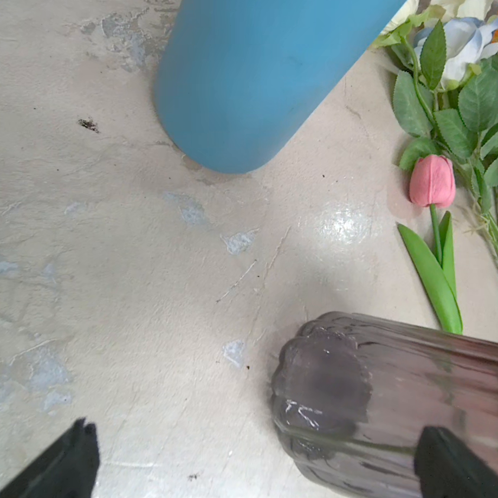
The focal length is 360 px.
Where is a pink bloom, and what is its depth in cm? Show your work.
Location: (432, 185)
Edge pixels: (432, 155), (432, 204)
Size in the image = 204 - 155 = 49 px
True size ≈ 3.9 cm
Distance = focal length × true size / size in the image = 360 × 3.9 / 49 = 28.7 cm
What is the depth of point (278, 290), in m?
0.261
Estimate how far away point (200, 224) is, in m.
0.247
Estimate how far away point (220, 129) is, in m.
0.209
